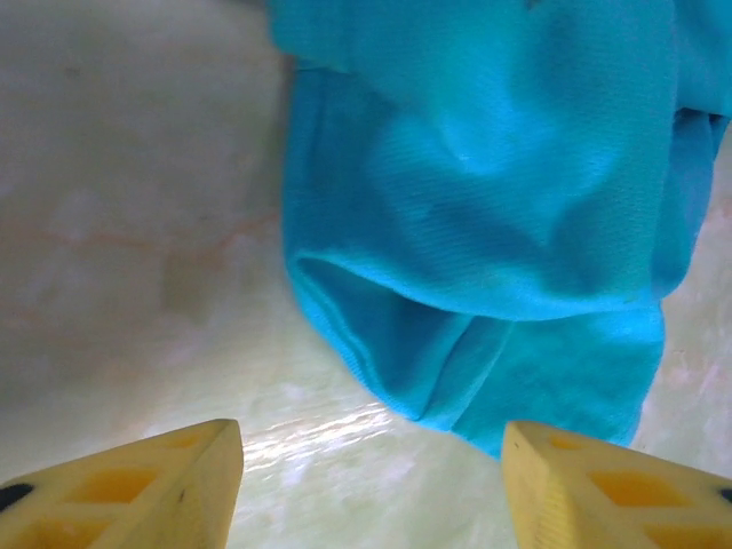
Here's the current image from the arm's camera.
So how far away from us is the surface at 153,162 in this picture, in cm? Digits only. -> 11.3
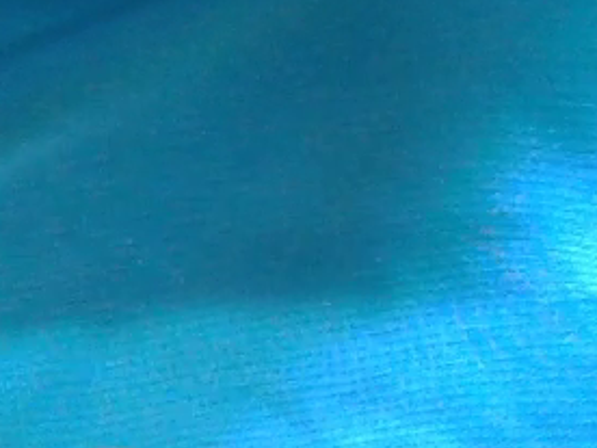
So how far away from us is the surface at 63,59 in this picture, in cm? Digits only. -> 10.5
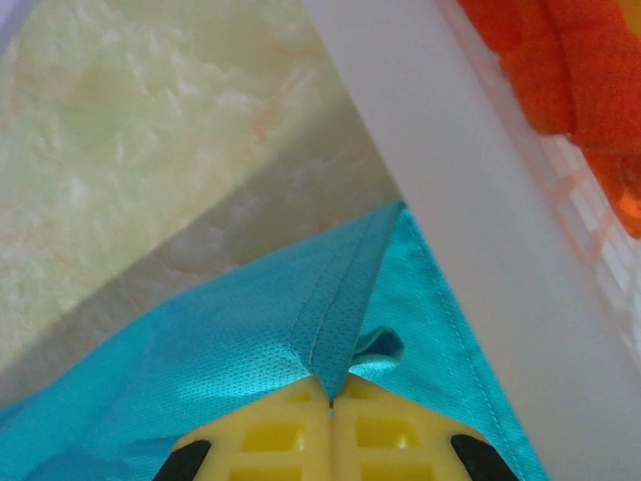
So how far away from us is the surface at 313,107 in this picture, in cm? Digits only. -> 16.8
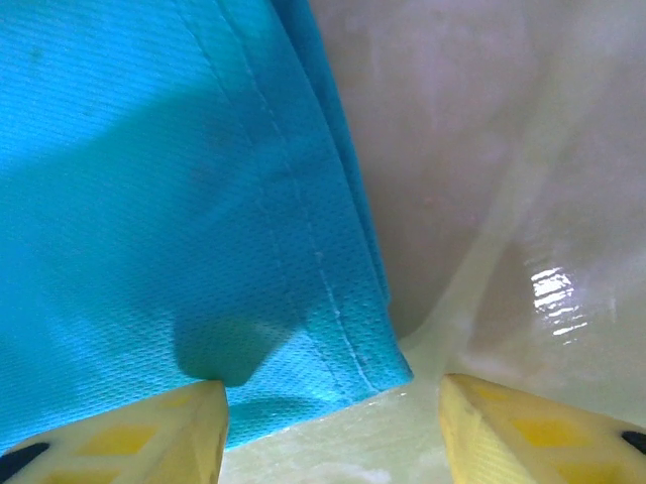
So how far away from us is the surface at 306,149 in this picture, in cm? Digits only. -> 8.1
